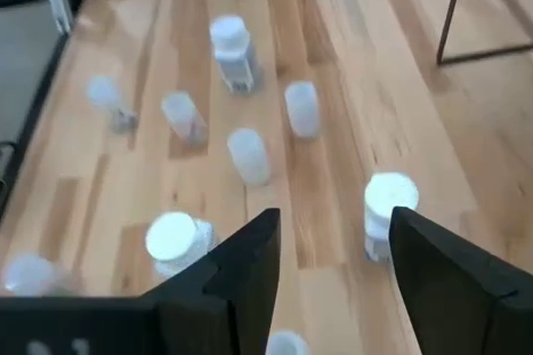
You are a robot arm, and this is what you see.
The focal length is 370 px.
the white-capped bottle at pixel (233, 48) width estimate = 4 centimetres
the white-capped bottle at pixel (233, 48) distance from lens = 42 centimetres
